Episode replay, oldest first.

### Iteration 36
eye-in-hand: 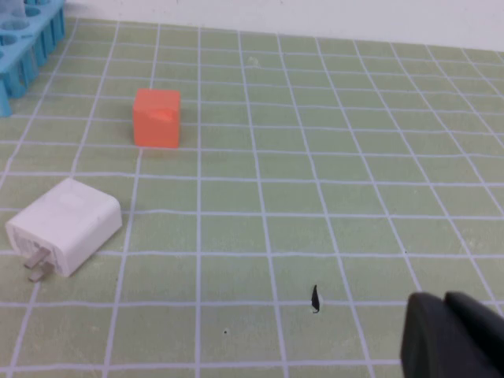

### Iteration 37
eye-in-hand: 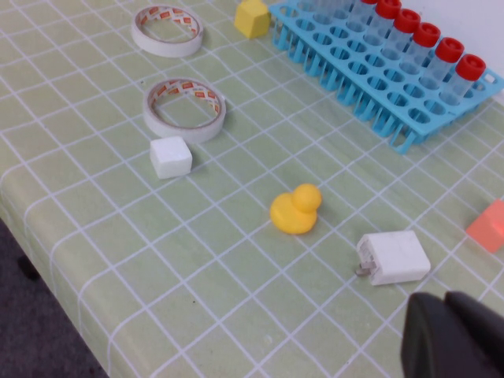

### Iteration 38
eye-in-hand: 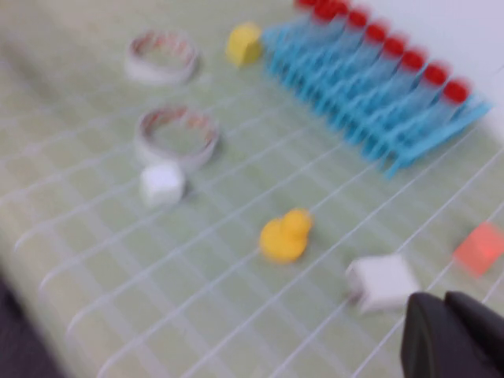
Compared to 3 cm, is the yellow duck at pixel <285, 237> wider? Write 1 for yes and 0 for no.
1
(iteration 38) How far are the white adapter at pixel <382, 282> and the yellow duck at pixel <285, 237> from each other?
Approx. 10.0 cm
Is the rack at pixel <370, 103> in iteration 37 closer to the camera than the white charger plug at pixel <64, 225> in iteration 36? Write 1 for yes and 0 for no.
0
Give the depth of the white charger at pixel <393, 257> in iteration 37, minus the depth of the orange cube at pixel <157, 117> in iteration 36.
5.9 cm
